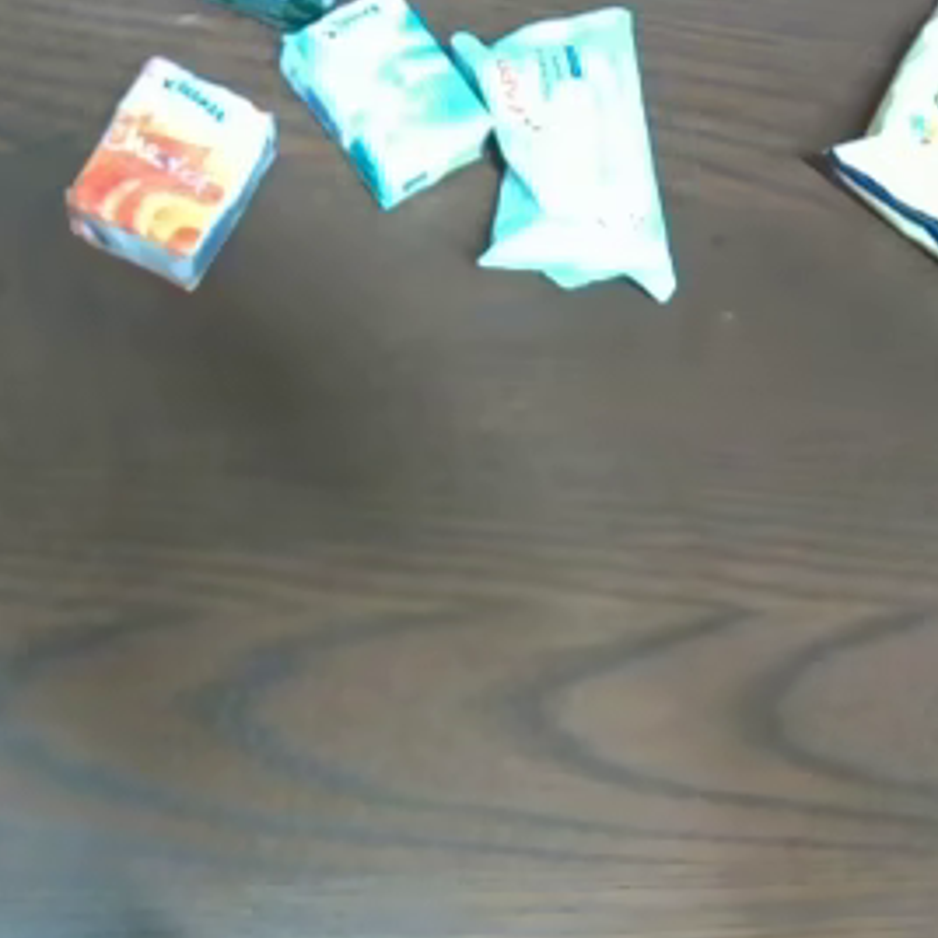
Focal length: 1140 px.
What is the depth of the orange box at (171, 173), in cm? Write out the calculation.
Physical span ≈ 7.6 cm
Edges: (122, 257), (222, 89)
Apparent span = √((222 - 122)² + (257 - 89)²) = 196 px
Depth = focal length · physical span / apparent span = 1140 · 7.6 / 196 = 44.2 cm
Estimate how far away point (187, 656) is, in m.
0.41
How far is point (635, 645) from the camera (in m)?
0.44
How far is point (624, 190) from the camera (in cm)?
44.9
